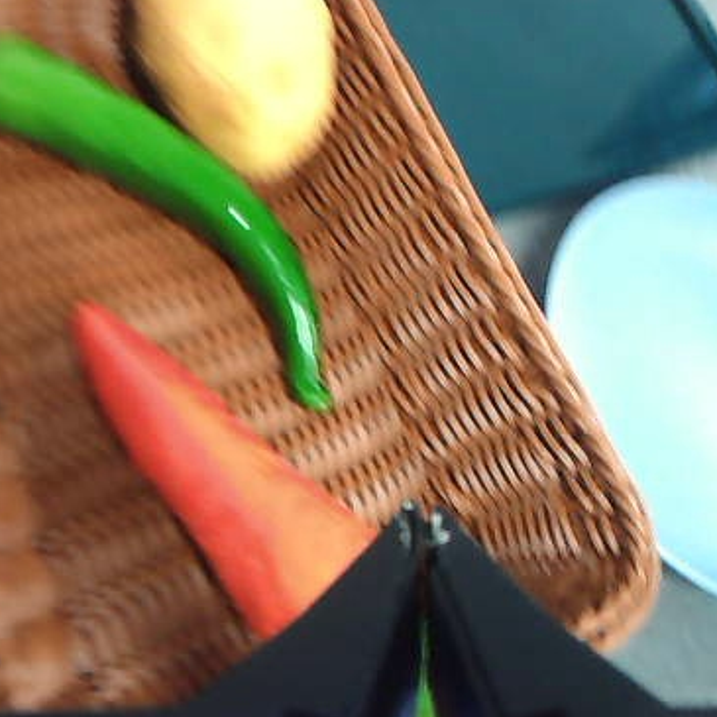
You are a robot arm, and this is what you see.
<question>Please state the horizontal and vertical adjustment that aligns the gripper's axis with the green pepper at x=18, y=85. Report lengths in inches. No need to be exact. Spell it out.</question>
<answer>Five inches to the left, then two inches up.</answer>
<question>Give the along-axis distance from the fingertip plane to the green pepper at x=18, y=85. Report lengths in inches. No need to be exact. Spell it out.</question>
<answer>Seven inches.</answer>
